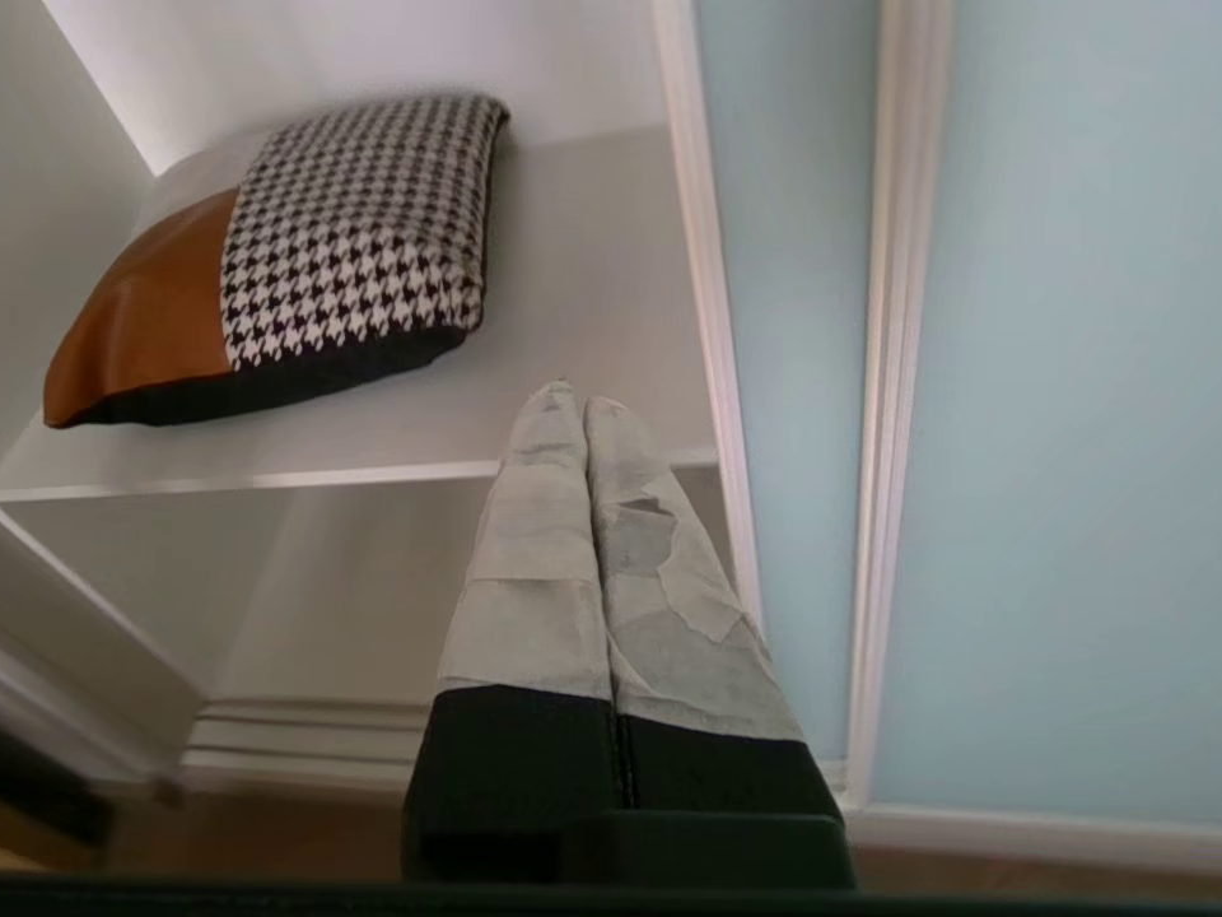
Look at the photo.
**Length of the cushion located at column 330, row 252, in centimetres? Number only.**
36.1

